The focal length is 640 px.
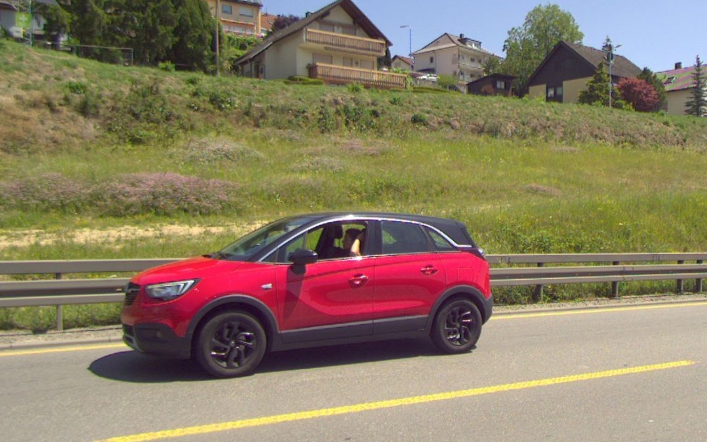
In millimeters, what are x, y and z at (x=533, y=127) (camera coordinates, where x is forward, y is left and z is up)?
(42929, -12275, 6162)

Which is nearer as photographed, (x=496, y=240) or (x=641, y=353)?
(x=641, y=353)

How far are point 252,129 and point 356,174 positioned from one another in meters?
12.2

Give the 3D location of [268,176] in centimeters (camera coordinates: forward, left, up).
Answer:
(2278, 289, 149)

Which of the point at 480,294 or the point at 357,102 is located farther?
the point at 357,102

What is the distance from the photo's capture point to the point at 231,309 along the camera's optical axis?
21.5ft

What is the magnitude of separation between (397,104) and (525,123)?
9.34m

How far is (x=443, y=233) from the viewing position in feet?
29.5

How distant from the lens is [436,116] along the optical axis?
138 feet

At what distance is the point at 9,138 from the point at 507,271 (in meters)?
25.5

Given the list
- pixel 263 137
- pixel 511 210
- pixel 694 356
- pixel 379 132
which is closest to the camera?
pixel 694 356

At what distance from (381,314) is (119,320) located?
4069mm

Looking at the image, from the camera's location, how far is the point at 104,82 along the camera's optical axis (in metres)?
34.5

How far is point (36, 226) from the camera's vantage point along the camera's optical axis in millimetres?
15463

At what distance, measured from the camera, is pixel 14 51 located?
3322 cm

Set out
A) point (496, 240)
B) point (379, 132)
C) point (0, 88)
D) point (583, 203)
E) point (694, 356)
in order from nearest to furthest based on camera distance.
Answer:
point (694, 356) < point (496, 240) < point (583, 203) < point (0, 88) < point (379, 132)

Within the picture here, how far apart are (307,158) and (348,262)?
21.8 m

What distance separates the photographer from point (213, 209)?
19892mm

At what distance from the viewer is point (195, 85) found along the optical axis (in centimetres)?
3812

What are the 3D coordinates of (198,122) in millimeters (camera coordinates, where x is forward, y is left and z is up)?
(33788, 7728, 4783)

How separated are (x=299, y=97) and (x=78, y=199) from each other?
22842 mm

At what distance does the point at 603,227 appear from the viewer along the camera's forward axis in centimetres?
1822

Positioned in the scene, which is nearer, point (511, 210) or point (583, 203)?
point (511, 210)
